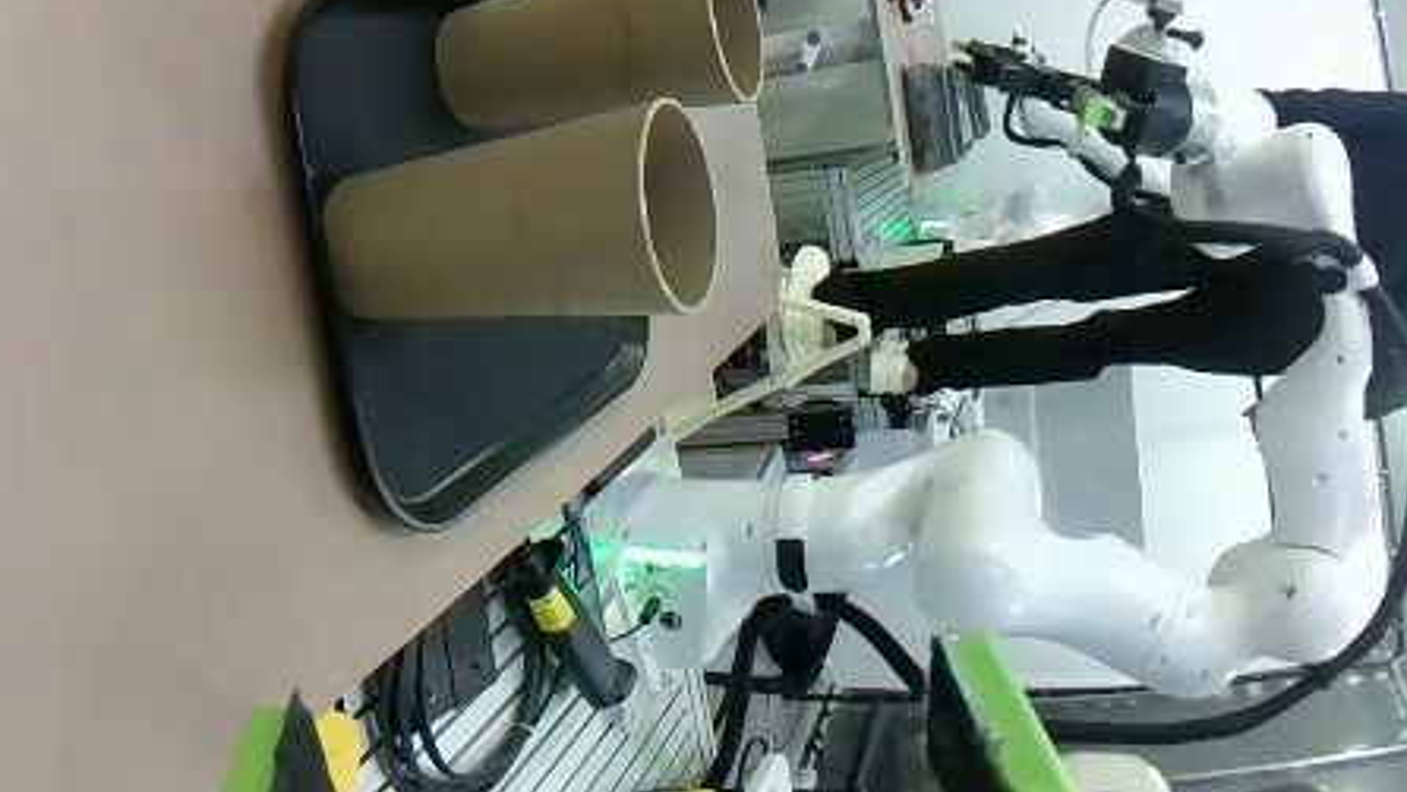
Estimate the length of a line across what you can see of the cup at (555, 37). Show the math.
Real size ≈ 16.6 cm
Endpoints: (438, 50), (758, 17)
Size in pixels = √((758 - 438)² + (50 - 17)²) = 322 px
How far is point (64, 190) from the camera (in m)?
0.344
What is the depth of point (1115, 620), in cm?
88.7
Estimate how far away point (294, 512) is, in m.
0.440
